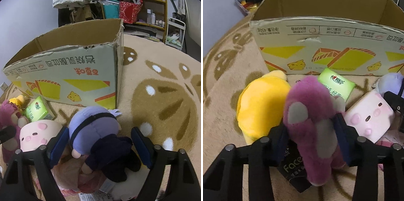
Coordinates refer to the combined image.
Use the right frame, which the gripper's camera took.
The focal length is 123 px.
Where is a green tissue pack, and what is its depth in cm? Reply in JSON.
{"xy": [336, 86], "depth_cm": 16.5}
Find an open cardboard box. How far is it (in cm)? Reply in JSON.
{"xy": [334, 43], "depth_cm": 14.1}
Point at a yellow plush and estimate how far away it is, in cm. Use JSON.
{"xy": [261, 104], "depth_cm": 12.6}
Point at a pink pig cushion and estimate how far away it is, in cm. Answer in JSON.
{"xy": [370, 116], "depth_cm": 12.2}
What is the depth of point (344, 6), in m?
0.218
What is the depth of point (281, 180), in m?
0.122
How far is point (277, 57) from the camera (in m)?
0.165
